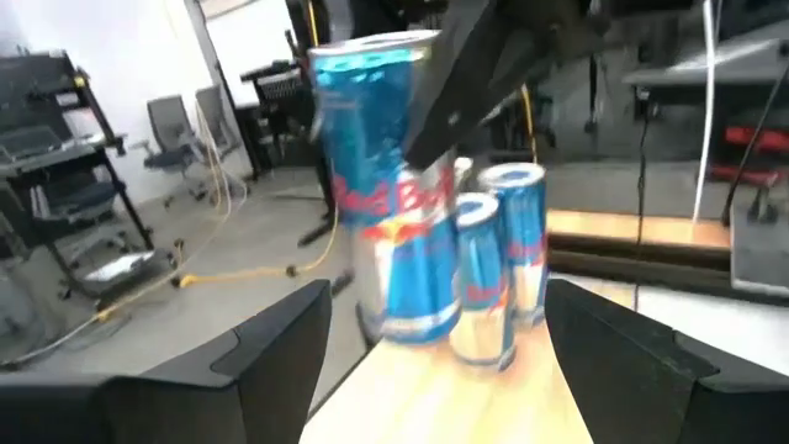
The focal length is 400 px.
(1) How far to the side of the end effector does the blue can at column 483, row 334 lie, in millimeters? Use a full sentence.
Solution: Taken left-right from the claw, the blue can at column 483, row 334 is located 52 mm right.
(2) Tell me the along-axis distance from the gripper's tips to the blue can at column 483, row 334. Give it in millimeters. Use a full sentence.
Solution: Counting only the direction the gripper points, the blue can at column 483, row 334 is ahead of the jaw tips by 151 mm.
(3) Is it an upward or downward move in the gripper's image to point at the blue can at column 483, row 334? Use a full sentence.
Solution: For the fingers to point right at the blue can at column 483, row 334, the wrist-cam view says move down.
